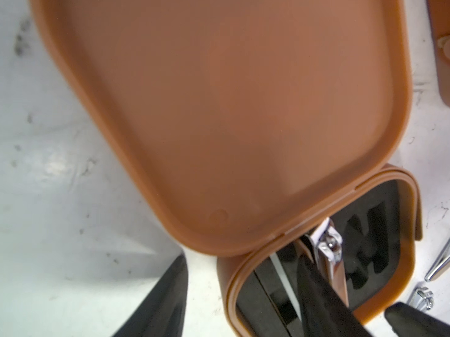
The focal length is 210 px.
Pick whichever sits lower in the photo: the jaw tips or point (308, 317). point (308, 317)
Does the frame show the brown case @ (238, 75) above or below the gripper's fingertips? above
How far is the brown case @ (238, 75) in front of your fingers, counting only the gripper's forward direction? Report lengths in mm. 9 mm
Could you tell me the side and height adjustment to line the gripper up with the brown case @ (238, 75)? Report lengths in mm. 2 mm left, then 77 mm up
